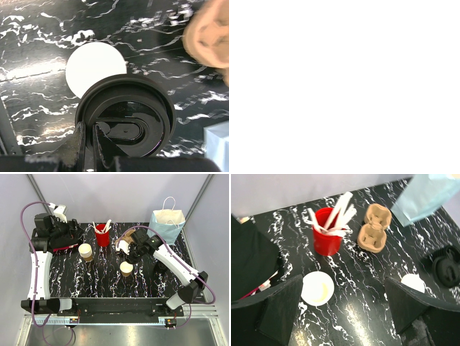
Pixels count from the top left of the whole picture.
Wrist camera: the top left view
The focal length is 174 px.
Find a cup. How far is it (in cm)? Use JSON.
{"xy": [91, 67], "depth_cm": 25.0}
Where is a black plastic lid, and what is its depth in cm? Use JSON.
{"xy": [125, 114], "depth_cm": 13.9}
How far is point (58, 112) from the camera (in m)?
0.366
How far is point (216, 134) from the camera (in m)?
0.382
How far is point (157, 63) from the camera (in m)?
0.353
